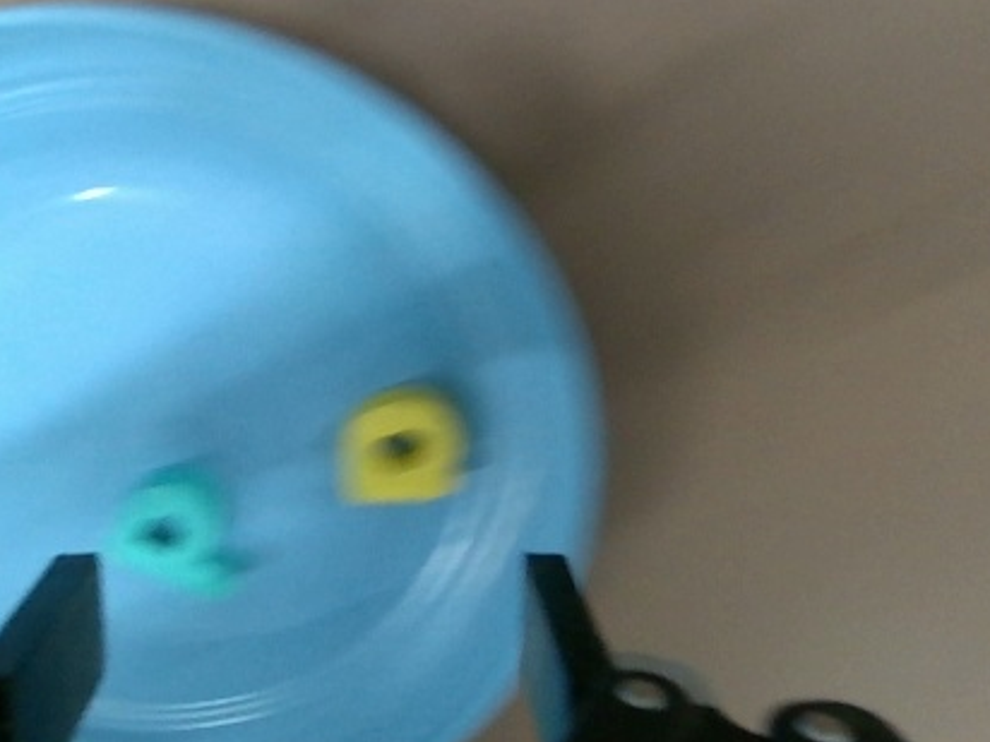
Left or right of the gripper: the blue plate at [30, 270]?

left

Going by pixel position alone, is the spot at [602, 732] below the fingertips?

yes

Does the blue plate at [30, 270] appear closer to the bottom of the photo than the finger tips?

no

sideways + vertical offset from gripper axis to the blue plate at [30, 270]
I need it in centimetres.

left: 6.2 cm, up: 5.2 cm

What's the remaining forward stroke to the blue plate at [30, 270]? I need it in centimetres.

3.9 cm

